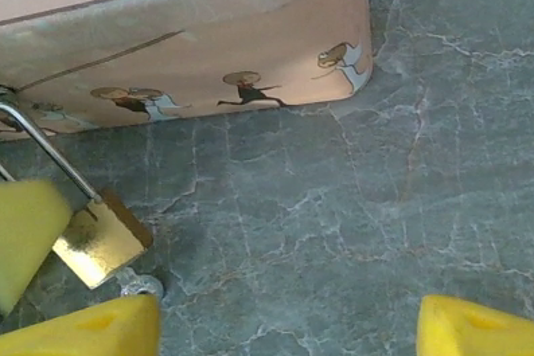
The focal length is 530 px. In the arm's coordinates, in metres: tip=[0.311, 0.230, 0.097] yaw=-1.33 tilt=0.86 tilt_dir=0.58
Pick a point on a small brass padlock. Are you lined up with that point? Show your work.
Small brass padlock: at (104, 238)
Spot straight below the gripper: (383, 316)
Gap right in the picture ≈ -0.084 m
Gap up in the picture ≈ 0.025 m
Picture right, in the arm's axes = (cos(yaw), sin(yaw)) = (cos(-1.33), sin(-1.33)) = (0.238, -0.971)
Picture up, in the arm's axes = (-sin(yaw), cos(yaw)) = (0.971, 0.238)
Move = gap right · picture right + gap up · picture up = -0.084 · (0.238, -0.971) + 0.025 · (0.971, 0.238) = (0.004, 0.088) m
Target = tip + move = (0.311, 0.230) + (0.004, 0.088) = (0.315, 0.318) m
Distance to move = √(0.004² + 0.088²) = 0.088 m
Lined up (within 0.02 m)? 0.088 ≥ 0.02, so no
